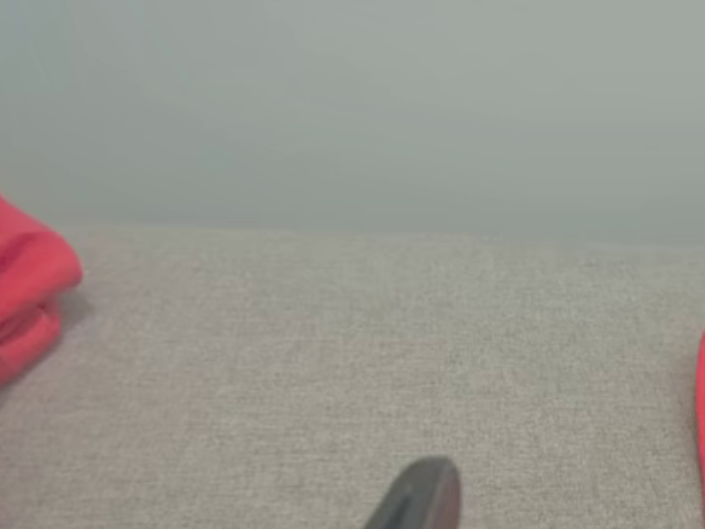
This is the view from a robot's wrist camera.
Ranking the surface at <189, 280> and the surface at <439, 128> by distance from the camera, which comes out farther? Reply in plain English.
The surface at <439, 128> is the more distant one.

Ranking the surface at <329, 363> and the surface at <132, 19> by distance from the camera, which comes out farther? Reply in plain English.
The surface at <132, 19> is the more distant one.

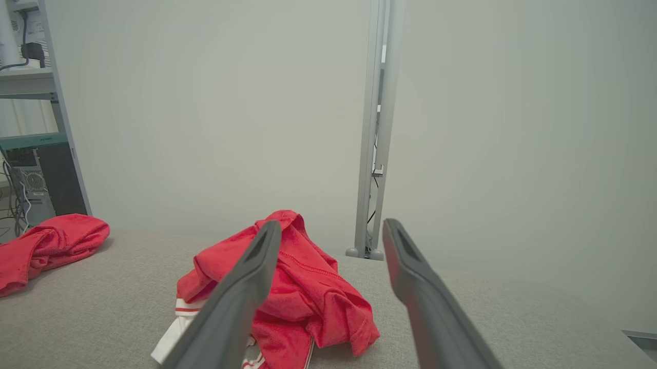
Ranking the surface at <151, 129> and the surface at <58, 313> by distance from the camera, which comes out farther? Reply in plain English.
The surface at <151, 129> is the more distant one.

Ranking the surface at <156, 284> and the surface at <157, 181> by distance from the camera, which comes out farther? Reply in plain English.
The surface at <157, 181> is the more distant one.

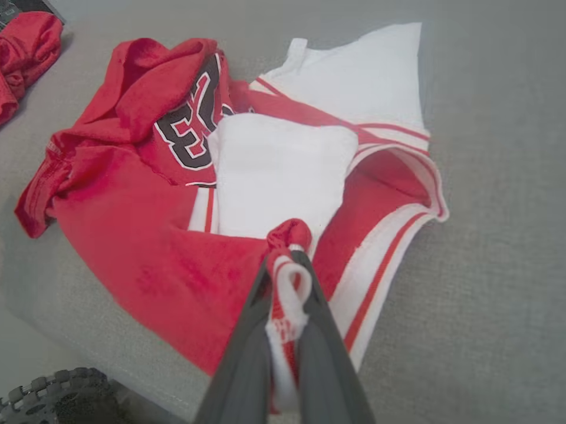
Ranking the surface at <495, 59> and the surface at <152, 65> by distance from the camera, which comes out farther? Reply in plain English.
The surface at <152, 65> is the more distant one.

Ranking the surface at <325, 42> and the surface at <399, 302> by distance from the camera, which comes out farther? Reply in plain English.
The surface at <325, 42> is the more distant one.

